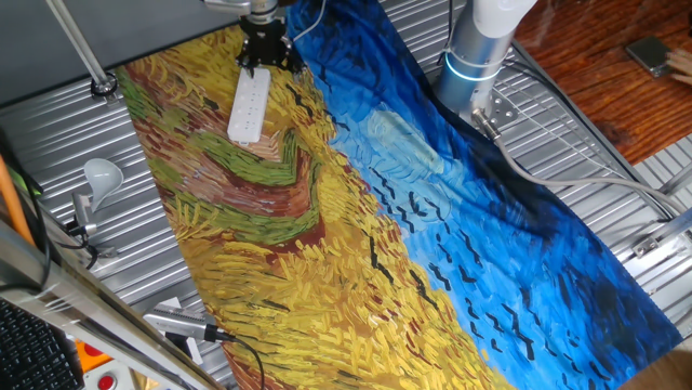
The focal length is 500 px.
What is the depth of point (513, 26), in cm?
95.9
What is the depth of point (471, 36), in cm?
98.9
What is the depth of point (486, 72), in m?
1.061
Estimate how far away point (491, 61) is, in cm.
103.4
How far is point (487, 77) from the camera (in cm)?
107.8
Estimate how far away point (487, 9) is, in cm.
90.9
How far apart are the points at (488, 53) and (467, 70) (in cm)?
6.4
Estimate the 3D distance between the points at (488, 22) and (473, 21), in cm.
3.3
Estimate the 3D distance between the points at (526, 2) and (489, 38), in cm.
9.8
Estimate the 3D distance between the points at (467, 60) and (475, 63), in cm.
1.7
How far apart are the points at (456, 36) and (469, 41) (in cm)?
4.0
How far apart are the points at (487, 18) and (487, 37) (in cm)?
5.0
